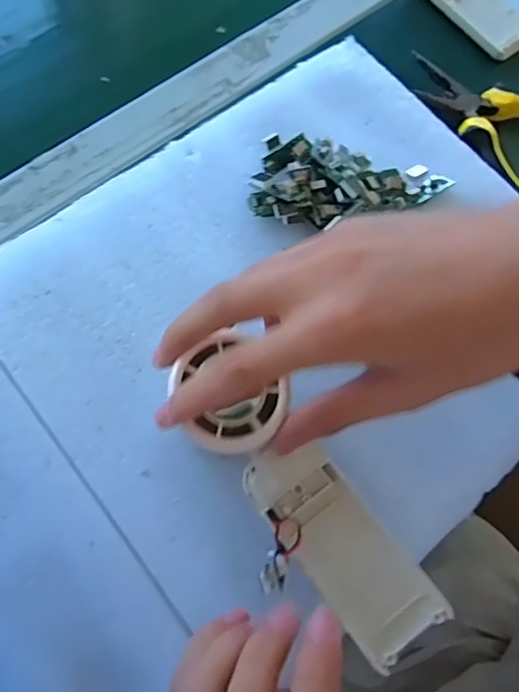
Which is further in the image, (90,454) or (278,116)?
(278,116)

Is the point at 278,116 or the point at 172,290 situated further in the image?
the point at 278,116

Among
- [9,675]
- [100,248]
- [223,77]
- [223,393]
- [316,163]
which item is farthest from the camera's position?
[223,77]

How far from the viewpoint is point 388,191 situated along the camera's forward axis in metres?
0.342

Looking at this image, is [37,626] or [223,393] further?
[37,626]

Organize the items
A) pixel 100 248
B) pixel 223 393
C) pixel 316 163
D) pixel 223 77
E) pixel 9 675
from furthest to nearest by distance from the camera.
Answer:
pixel 223 77
pixel 316 163
pixel 100 248
pixel 9 675
pixel 223 393

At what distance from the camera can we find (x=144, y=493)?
0.277 meters

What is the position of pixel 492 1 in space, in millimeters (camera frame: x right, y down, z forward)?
(183, -277, 459)

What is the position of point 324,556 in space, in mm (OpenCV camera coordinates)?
(28, 97, 263)

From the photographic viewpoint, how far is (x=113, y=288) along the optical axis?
305 mm

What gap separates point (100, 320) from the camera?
0.298 meters

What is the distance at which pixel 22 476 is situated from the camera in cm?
27.0

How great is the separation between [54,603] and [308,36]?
0.425m

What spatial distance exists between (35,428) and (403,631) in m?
0.200

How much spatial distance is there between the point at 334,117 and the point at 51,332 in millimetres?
240

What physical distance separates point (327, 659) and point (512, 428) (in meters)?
0.195

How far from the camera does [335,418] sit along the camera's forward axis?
239 mm

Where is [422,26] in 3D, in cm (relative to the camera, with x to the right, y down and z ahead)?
(12.9, -26.0, 45.7)

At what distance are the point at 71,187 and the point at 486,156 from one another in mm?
291

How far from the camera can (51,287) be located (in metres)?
0.297

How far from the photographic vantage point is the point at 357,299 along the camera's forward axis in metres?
0.197

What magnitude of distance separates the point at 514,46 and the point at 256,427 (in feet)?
1.308

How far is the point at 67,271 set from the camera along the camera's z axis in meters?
0.301
